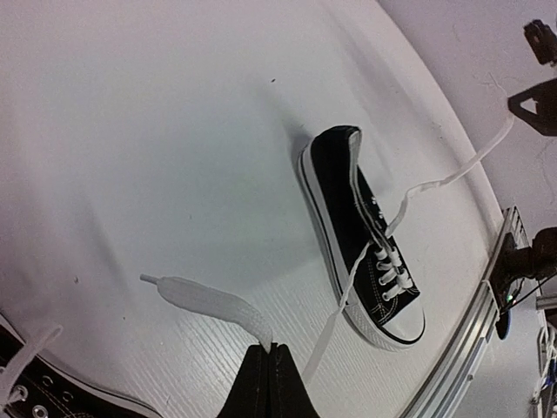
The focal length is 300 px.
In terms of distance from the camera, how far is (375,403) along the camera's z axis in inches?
10.75

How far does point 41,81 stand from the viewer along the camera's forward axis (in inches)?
8.29

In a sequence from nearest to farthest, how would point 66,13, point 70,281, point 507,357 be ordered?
point 70,281 < point 66,13 < point 507,357

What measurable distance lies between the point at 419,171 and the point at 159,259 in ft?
1.31

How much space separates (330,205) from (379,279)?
3.66 inches

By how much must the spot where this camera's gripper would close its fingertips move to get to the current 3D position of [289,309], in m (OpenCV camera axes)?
(0.016, 0.046, 0.170)

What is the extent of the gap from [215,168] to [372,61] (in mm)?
379

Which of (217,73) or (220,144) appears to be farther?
(217,73)

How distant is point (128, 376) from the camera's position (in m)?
0.18

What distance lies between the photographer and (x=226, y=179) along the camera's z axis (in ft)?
0.90

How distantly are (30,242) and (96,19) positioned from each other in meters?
0.25

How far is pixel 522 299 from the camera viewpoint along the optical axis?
49.0 centimetres

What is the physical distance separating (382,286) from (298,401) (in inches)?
9.79

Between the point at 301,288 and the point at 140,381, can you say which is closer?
the point at 140,381

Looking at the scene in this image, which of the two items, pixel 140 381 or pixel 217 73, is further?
pixel 217 73

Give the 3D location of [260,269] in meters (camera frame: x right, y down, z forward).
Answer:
(-0.010, 0.059, 0.262)

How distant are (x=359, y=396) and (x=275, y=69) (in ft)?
1.31

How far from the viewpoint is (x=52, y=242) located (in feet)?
0.61

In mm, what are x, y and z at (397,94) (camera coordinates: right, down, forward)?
(225, -195, 472)

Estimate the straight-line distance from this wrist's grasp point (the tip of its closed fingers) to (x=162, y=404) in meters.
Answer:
0.17

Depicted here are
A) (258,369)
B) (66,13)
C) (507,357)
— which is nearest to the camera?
(258,369)

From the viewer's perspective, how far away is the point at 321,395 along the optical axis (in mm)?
249

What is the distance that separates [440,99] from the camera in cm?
57.3

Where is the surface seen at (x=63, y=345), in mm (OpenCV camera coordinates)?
(-157, 106, 167)

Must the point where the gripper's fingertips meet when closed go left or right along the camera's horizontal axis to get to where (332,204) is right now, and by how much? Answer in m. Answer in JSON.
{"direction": "right", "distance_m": 0.059}

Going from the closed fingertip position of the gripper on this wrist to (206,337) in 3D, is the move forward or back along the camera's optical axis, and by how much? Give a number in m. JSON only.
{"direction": "forward", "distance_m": 0.129}

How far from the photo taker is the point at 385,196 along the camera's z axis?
1.218 feet
